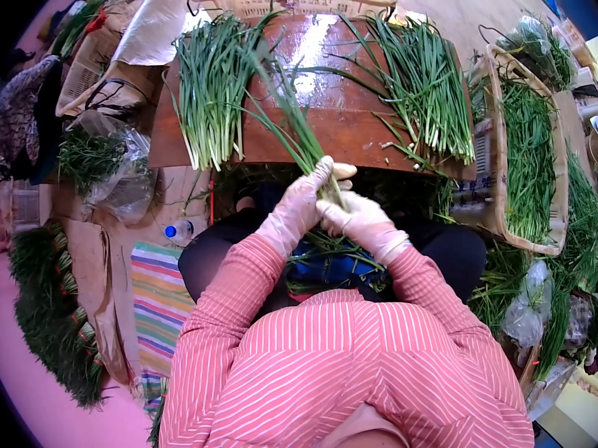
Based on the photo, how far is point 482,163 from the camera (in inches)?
19.66

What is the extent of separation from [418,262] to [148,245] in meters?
0.960

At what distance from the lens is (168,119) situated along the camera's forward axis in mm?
427

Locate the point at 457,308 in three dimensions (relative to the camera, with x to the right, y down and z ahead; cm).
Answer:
(22.5, 12.3, 25.5)

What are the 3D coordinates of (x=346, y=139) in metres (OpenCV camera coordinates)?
(0.090, -0.165, 0.420)

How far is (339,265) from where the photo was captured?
0.646 meters

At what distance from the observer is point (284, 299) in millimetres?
418

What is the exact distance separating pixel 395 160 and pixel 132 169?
830mm

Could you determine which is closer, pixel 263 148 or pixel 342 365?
pixel 342 365

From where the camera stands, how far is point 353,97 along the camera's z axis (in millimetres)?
410

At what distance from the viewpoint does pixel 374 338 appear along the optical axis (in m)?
0.196

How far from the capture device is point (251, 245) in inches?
12.25

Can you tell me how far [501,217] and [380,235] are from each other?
40.0cm

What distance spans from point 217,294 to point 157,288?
84.1cm

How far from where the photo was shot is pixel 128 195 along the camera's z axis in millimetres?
710

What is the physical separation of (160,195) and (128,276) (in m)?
0.440

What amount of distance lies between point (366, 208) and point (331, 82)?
0.954ft

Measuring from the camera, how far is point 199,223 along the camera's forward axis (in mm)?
815

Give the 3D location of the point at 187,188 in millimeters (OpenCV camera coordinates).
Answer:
(-434, -136, 805)
